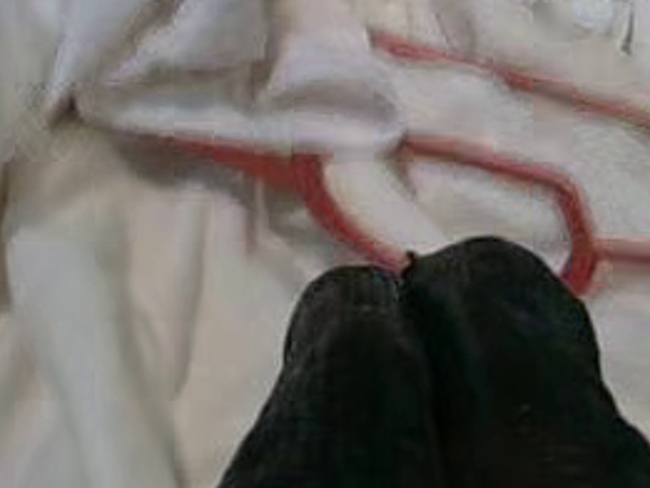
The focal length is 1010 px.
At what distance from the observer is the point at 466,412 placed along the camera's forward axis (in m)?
0.07

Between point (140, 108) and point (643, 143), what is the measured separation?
180 millimetres

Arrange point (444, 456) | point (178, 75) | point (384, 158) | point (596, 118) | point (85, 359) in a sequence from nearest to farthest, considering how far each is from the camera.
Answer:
point (444, 456), point (85, 359), point (178, 75), point (384, 158), point (596, 118)

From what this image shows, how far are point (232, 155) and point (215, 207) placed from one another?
0.046 feet

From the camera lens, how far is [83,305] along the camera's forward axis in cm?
21.7

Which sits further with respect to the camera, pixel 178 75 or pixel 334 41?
pixel 334 41

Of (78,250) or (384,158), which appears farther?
(384,158)

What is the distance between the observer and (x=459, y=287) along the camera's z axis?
0.09 meters

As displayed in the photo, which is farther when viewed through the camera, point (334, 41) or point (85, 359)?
point (334, 41)

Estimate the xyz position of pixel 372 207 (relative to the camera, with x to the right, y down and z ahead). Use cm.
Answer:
(1.3, -1.0, 26.4)

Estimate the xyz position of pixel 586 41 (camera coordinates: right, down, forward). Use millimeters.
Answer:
(94, -73, 356)

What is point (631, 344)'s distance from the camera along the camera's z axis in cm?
25.4

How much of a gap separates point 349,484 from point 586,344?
33 millimetres

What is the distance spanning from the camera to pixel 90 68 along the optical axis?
226mm

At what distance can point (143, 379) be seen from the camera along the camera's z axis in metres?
0.21

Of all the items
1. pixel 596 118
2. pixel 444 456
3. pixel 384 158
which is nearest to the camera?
pixel 444 456

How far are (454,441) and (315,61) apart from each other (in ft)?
0.69

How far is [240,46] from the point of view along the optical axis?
0.820 feet

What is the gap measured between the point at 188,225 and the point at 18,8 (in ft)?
0.21

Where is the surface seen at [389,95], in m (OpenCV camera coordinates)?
(0.018, -0.042, 0.279)

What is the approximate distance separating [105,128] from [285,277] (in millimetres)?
57

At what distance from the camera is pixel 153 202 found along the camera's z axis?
9.72 inches

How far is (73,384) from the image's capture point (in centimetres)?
20.4
